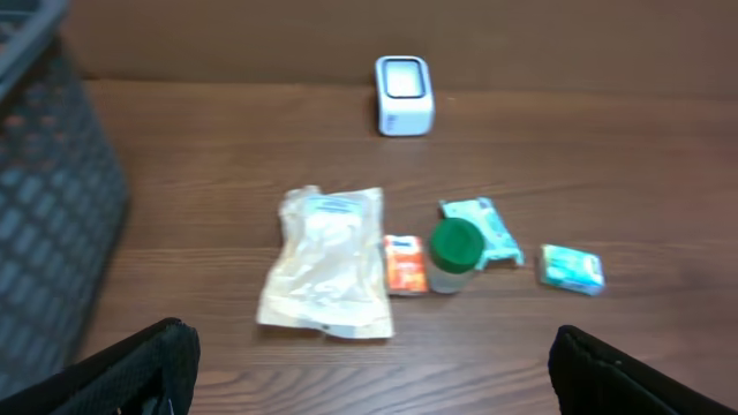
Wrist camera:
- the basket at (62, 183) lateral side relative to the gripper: left
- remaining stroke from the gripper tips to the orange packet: 35.2 cm
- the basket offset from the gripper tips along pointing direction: 26.5 cm
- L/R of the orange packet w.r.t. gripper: right
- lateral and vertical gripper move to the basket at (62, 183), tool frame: left 30.1 cm and down 6.6 cm
